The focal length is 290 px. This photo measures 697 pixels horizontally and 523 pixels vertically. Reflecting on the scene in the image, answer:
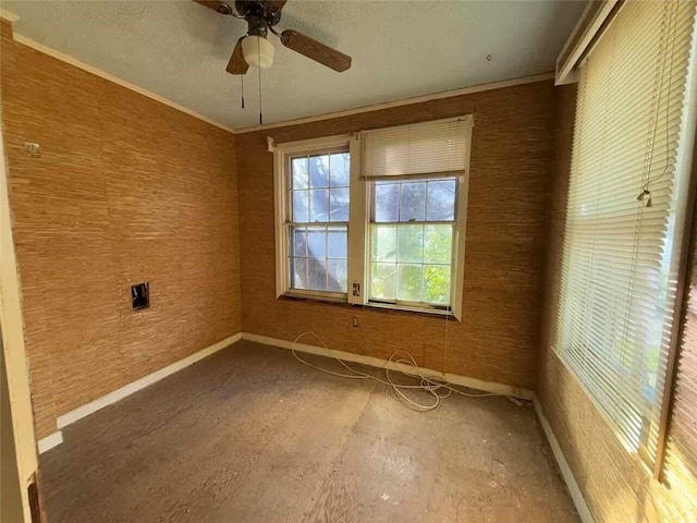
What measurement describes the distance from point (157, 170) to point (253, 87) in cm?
107

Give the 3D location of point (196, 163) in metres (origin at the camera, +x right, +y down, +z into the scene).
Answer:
(-1.47, -0.94, 2.77)

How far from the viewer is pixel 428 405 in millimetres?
2189

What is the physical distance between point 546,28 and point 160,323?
3428mm

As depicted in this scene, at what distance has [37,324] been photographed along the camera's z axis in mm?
1749

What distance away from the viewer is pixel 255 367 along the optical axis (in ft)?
9.05

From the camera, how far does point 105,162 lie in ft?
6.80

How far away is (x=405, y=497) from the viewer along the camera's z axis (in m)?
1.45

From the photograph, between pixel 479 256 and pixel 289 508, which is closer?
pixel 289 508

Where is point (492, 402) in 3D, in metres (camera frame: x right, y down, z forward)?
(1.12, 1.10, 2.23)

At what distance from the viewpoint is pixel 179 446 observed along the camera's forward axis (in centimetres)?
177

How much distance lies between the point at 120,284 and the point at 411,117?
2700 mm

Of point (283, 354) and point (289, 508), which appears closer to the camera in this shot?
point (289, 508)

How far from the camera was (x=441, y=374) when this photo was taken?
2.53m

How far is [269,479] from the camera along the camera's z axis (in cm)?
154

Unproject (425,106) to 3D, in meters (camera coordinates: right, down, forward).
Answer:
(0.64, -1.30, 2.40)

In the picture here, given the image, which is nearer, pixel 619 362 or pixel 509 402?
pixel 619 362

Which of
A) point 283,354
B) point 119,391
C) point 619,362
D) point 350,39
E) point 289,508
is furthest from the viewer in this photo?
point 283,354

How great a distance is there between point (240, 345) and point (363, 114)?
275 cm

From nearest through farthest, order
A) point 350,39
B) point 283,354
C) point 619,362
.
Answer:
point 619,362
point 350,39
point 283,354

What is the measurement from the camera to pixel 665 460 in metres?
0.87

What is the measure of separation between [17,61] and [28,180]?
668 mm

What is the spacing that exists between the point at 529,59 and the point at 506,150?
57cm
